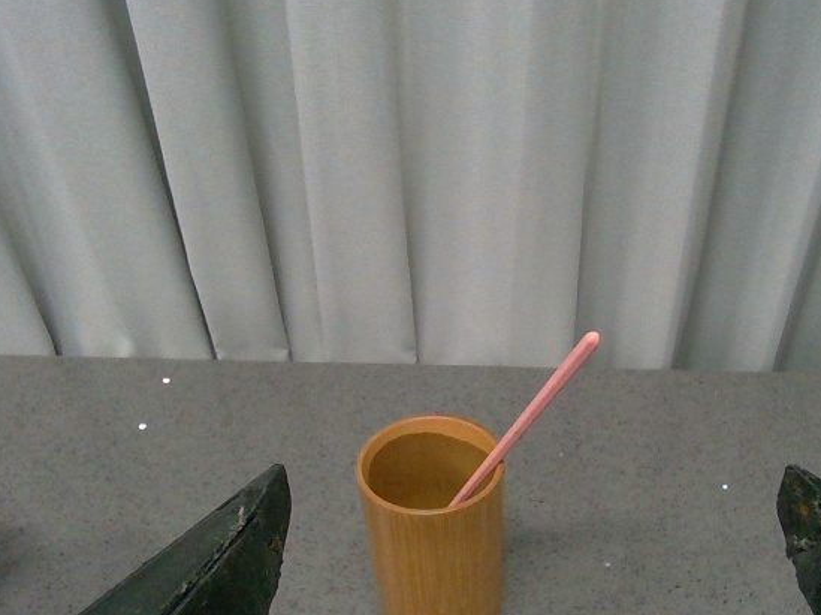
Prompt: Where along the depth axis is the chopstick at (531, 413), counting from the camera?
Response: 30.0 cm.

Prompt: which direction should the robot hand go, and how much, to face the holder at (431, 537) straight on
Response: 2.9 cm to the left, then 16.4 cm down.

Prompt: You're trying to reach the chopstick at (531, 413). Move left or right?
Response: Right.

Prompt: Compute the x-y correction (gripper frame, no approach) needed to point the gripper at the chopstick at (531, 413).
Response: 2.1 cm to the right, then 10.9 cm down.

